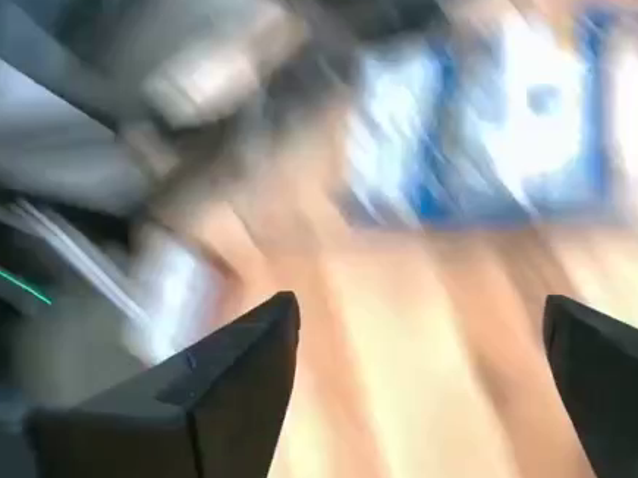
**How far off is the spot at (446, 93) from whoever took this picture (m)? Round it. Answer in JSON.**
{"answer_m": 0.27}

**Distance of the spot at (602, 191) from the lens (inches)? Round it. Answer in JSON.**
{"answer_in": 9}

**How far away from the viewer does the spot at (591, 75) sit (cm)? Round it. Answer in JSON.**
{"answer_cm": 23}

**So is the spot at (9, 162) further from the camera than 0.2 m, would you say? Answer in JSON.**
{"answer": true}

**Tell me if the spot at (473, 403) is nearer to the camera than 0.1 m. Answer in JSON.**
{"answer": false}

